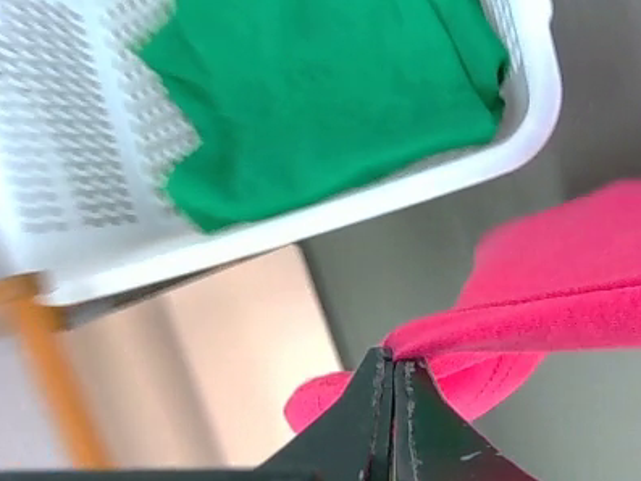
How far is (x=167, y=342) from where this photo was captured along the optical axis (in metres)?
0.461

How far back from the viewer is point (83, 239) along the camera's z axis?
1.482ft

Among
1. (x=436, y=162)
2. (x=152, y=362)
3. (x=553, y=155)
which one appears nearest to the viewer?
(x=436, y=162)

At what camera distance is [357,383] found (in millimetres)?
115

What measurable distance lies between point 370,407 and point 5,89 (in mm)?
425

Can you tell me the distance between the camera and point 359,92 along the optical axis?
381 mm

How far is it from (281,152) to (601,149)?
193 millimetres

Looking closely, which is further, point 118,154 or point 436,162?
point 118,154

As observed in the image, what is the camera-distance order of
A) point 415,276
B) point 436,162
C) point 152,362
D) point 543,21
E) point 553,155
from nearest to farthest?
point 543,21 < point 436,162 < point 553,155 < point 415,276 < point 152,362

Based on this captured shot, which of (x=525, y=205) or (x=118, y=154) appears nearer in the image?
(x=525, y=205)

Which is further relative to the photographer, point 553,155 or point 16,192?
point 16,192

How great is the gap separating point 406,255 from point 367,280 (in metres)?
0.033

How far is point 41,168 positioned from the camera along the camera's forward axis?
0.448 m

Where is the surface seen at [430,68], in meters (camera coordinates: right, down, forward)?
(0.063, -0.097, 0.359)

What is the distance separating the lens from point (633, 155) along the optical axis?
365 millimetres

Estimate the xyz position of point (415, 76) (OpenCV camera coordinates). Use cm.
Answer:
(5.5, -9.3, 36.3)

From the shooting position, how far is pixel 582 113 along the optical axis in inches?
14.77

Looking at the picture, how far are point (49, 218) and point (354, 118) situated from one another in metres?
0.219

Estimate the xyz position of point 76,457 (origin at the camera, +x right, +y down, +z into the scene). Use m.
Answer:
(-0.130, 0.117, 0.345)

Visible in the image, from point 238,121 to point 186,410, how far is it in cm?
20.6

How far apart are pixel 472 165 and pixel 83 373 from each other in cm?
33.8

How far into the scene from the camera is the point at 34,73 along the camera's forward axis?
465mm

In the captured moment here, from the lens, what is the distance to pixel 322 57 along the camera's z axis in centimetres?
39.8
